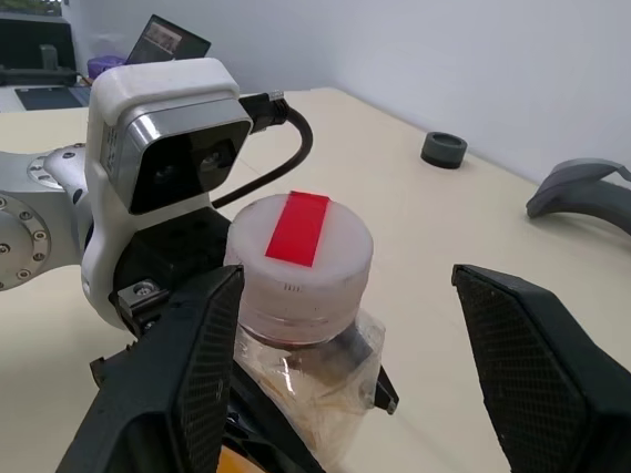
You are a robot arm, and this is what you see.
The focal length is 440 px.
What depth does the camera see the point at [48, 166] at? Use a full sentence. Looking through the camera, the point at [48, 166] is about 212 mm away.
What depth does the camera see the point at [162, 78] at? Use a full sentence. Seen from the camera, the point at [162, 78] lies at a depth of 136 mm.
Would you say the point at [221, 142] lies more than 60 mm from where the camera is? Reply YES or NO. YES
